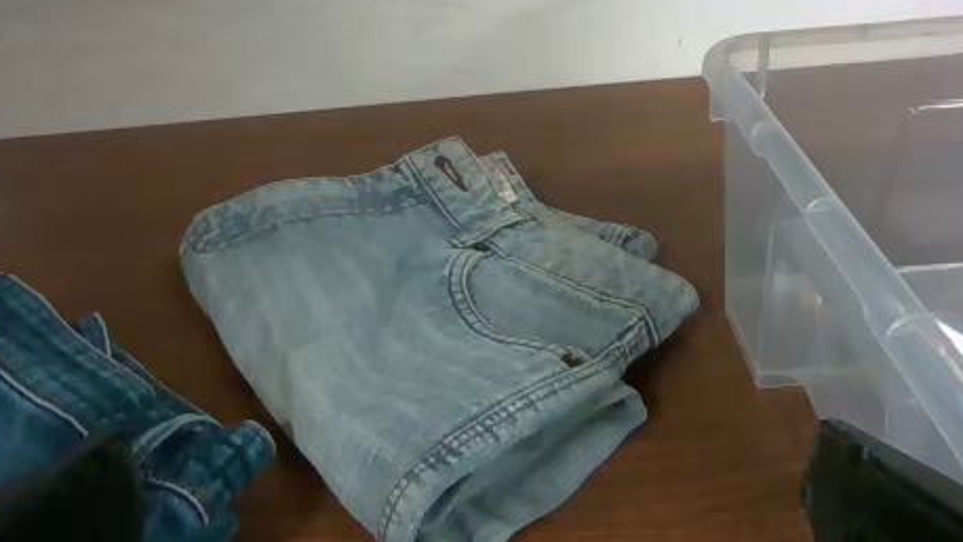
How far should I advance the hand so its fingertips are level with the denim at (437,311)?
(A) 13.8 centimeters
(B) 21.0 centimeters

B

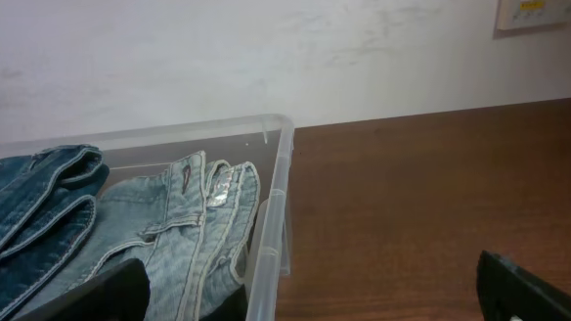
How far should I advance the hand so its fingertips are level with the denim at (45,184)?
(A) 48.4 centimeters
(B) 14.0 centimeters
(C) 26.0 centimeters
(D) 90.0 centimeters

B

